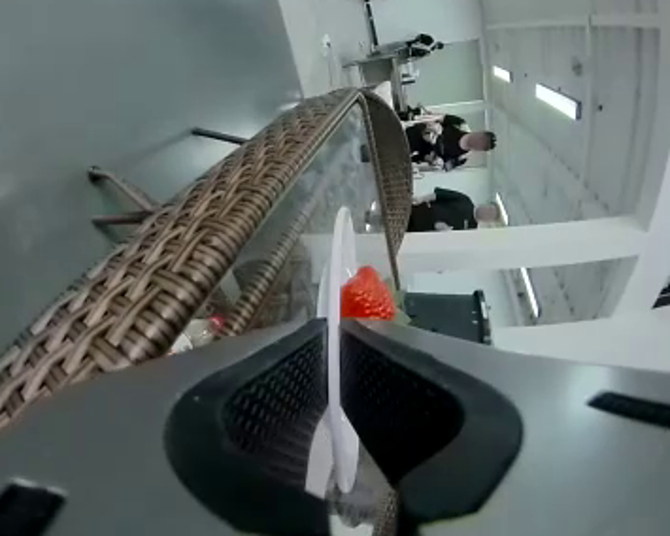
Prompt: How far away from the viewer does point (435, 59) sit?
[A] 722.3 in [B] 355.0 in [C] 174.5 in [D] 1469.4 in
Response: [C] 174.5 in

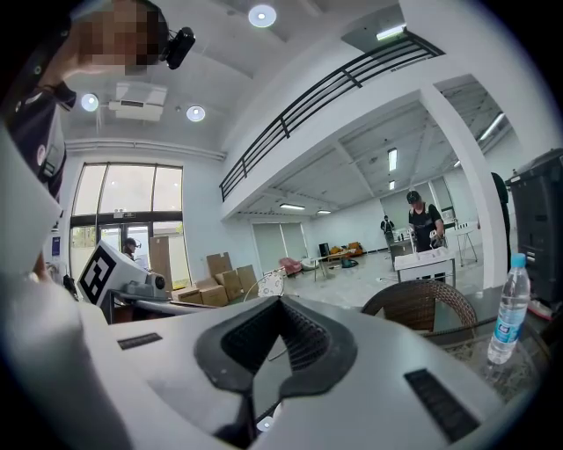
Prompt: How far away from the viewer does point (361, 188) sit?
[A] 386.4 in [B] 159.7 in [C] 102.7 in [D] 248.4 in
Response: [B] 159.7 in

